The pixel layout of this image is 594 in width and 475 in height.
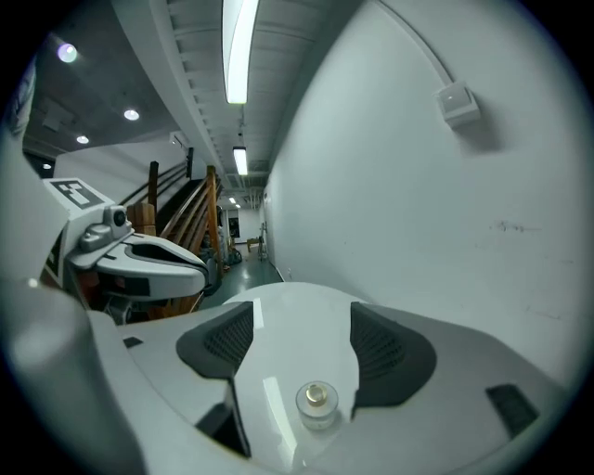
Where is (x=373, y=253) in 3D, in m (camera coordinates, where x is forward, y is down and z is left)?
(0.483, 0.068, -0.277)

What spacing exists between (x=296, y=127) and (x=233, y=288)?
2650mm

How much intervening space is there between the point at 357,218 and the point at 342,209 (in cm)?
11.6

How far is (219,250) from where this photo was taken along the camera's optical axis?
2636 millimetres

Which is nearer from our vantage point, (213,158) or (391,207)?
(391,207)

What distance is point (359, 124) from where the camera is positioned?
1.500 feet

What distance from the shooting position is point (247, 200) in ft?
14.728

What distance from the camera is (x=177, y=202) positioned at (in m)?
2.798

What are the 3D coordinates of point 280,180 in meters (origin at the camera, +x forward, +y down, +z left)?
(1.965, -0.804, 0.262)

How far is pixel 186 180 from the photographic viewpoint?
147.22 inches

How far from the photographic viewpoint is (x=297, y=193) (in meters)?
1.300

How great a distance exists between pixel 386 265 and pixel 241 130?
253.2 centimetres

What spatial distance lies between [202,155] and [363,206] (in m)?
2.736

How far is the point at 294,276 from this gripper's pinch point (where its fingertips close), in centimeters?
157.6

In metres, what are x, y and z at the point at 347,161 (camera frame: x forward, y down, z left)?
(0.573, -0.332, -0.220)

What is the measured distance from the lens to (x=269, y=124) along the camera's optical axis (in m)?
1.782

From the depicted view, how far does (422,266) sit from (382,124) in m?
0.465

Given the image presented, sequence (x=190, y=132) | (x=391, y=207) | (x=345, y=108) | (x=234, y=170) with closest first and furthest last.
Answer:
1. (x=391, y=207)
2. (x=345, y=108)
3. (x=190, y=132)
4. (x=234, y=170)

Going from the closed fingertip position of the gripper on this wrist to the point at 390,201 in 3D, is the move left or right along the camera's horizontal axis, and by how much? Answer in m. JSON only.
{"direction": "right", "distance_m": 0.298}

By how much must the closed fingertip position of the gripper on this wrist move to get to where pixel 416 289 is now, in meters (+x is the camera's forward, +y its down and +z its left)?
(0.210, 0.102, -0.341)

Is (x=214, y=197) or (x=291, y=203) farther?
(x=214, y=197)

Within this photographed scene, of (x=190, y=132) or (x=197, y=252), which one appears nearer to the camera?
(x=190, y=132)

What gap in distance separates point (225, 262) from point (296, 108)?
339.2 cm

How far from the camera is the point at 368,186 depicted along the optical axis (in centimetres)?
48.2

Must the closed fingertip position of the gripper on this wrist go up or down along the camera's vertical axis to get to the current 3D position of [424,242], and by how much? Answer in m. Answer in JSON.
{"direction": "up", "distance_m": 0.034}

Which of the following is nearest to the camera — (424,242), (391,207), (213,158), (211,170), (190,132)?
(424,242)

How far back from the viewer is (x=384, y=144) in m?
0.374
